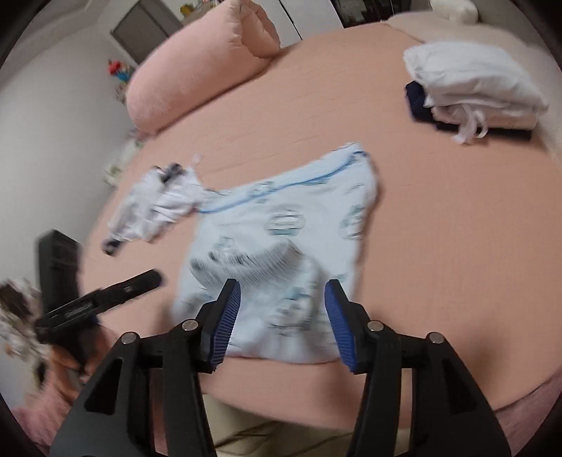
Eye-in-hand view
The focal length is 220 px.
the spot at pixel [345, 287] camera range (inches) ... 6.7
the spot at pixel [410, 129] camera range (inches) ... 8.8
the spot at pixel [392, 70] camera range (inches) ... 12.1
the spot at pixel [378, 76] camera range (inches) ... 12.4
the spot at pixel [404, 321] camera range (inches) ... 5.6
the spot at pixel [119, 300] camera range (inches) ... 5.6
